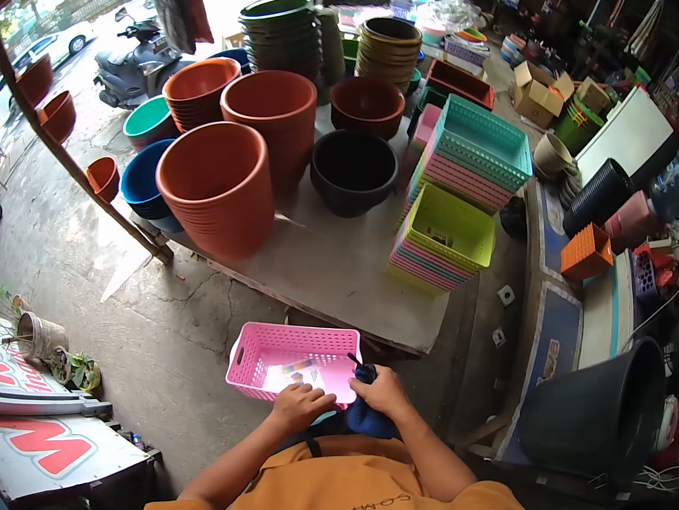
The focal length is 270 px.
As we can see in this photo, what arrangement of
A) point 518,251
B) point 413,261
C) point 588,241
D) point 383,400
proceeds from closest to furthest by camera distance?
point 383,400, point 413,261, point 588,241, point 518,251

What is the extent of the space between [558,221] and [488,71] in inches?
105.06

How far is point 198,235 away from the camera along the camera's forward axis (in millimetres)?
765

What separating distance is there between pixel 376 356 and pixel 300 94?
1.24 metres

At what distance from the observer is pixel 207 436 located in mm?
1063

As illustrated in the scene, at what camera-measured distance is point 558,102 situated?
73.53 inches

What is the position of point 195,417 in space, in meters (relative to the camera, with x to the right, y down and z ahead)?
(-0.742, 0.844, 1.092)

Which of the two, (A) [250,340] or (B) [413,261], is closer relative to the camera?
(A) [250,340]

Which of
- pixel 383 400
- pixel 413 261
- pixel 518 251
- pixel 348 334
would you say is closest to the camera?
pixel 383 400

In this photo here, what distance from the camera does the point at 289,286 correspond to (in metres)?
0.99

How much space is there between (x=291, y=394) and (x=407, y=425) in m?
0.21

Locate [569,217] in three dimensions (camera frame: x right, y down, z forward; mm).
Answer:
(1387, -227, 1202)

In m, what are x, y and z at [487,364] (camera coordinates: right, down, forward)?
(0.910, 0.663, 1.403)

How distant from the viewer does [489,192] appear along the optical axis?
714 mm

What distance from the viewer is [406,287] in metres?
1.02

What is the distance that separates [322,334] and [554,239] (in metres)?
1.46

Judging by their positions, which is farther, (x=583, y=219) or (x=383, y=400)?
(x=583, y=219)

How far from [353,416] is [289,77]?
0.94 meters

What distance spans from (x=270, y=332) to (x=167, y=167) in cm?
60.5

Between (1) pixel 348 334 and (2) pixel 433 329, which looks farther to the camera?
(2) pixel 433 329

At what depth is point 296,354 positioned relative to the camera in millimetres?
639

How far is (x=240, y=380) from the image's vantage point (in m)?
0.56

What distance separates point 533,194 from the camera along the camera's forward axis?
4.394ft
